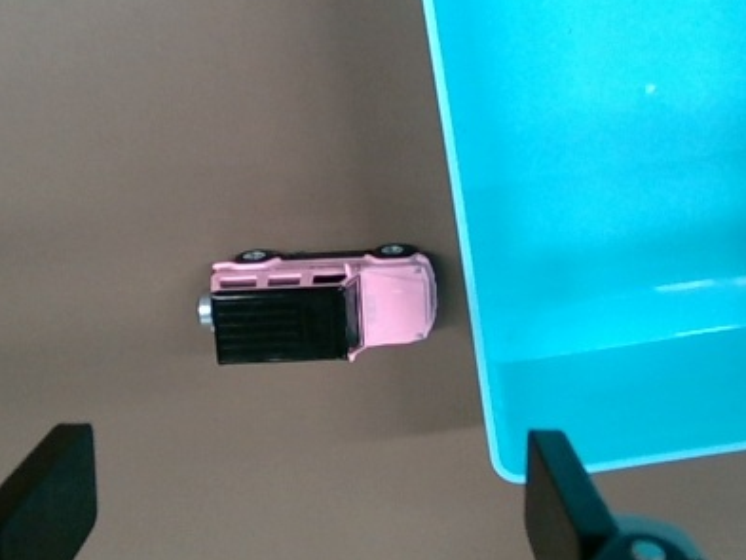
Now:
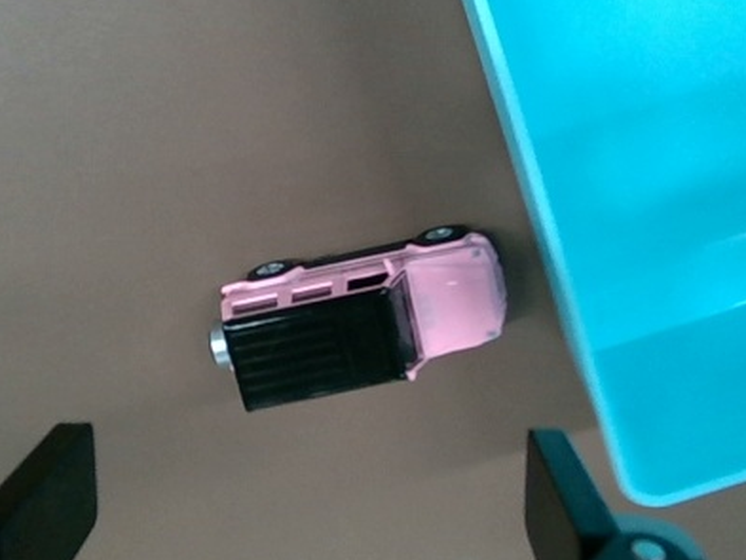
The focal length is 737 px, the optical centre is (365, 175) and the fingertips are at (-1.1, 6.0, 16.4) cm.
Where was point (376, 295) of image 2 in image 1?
[334, 291]
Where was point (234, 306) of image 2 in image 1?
[221, 281]
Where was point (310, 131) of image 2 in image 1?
[304, 152]
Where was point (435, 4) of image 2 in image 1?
[416, 70]
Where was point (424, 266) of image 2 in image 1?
[375, 274]
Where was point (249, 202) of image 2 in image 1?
[246, 199]
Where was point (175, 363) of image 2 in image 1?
[166, 317]
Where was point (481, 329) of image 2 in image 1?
[412, 330]
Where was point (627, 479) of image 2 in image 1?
[499, 460]
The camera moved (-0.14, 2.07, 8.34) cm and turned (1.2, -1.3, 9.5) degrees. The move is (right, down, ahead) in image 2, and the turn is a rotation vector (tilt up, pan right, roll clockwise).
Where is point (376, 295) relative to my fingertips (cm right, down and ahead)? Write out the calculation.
In image 1: (334, 291)
Lens distortion: small
Without the rotation = (334, 291) rotated by (-1.2, 1.3, -9.5) degrees = (371, 309)
Parallax in y = 309 - 295 = 14 px
Pixels from centre = 309 - 175 = 134 px
Depth = (focal length * move down - pixels from centre * move ahead) / parallax = (737 * 2.07 - 134 * 8.34) / 14 = (1525.59 - 1117.56) / 14 = 408.03 / 14 = 29.1 cm
Right of the camera = (x - centre x) * depth / focal length = (376 - 365) * 29.1 / 737 = 0.4 cm
Down from the camera = (y - centre y) * depth / focal length = (295 - 175) * 29.1 / 737 = 4.7 cm
From the fingertips = (right, down, depth) - fingertips = (0.4, 4.7, 29.1) - (-1.1, 6.0, 16.4) = (1.5, -1.3, 12.7) cm
Is that point where the fingertips would close? no
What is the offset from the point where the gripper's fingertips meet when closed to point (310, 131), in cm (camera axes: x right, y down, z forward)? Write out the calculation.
In image 1: (304, 152)
Lens distortion: small
Without the rotation = (304, 152) rotated by (-1.2, 1.3, -9.5) degrees = (319, 176)
Parallax in y = 176 - 131 = 45 px
Pixels from centre = 176 - 175 = 1 px
Depth = (focal length * move down - pixels from centre * move ahead) / parallax = (737 * 2.07 - 1 * 8.34) / 45 = (1525.59 - 8.34) / 45 = 1517.25 / 45 = 33.7 cm
Right of the camera = (x - centre x) * depth / focal length = (310 - 365) * 33.7 / 737 = -2.5 cm
Down from the camera = (y - centre y) * depth / focal length = (131 - 175) * 33.7 / 737 = -2.0 cm
From the fingertips = (right, down, depth) - fingertips = (-2.5, -2.0, 33.7) - (-1.1, 6.0, 16.4) = (-1.4, -8.0, 17.3) cm
Is that point where the fingertips would close? no
